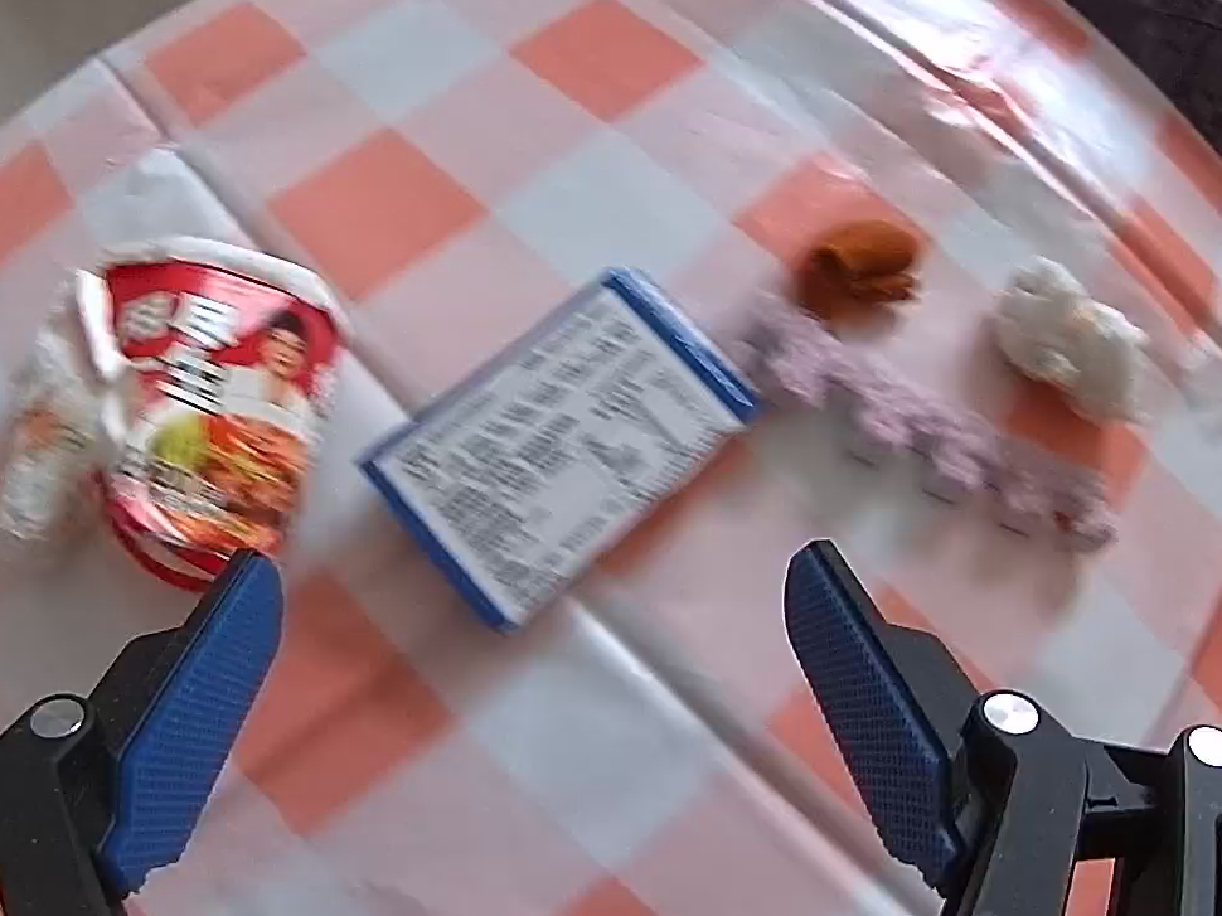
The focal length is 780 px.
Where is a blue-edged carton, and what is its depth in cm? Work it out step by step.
Pixel: (563, 445)
Opposite edges: (428, 554), (694, 325)
Size in pixels = √((694 − 428)² + (554 − 325)²) = 351 px
Physical size ≈ 9.4 cm
Depth = focal length × physical size ÷ size in pixels = 780 × 9.4 ÷ 351 = 20.9 cm
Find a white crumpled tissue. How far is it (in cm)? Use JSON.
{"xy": [1067, 338], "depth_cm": 20.3}
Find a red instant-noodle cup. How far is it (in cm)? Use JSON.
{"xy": [217, 407], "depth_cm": 17.7}
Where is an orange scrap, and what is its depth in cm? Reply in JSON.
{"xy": [859, 269], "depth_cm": 22.6}
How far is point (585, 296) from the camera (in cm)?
21.6
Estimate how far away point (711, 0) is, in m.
0.301
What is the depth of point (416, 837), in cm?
16.9
